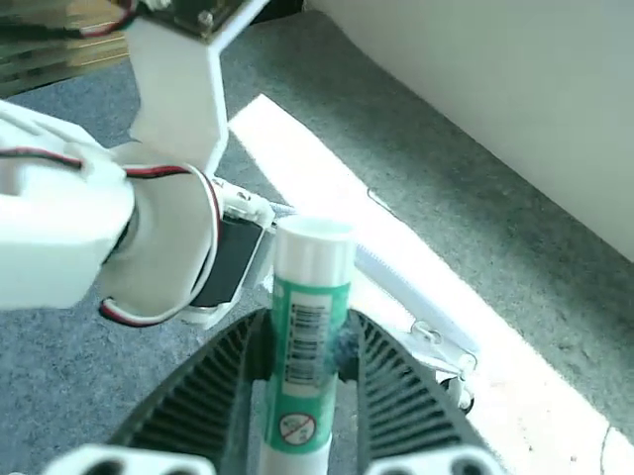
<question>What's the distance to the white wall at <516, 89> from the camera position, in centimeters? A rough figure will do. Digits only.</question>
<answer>47</answer>
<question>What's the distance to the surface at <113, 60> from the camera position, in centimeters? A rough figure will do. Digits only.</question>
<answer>61</answer>
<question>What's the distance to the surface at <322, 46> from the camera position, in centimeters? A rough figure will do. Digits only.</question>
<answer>65</answer>
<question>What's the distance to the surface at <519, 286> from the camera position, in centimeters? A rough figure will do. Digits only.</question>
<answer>43</answer>
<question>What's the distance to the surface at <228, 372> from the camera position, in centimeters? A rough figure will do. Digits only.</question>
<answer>10</answer>
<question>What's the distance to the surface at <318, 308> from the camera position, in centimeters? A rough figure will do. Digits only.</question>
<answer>11</answer>
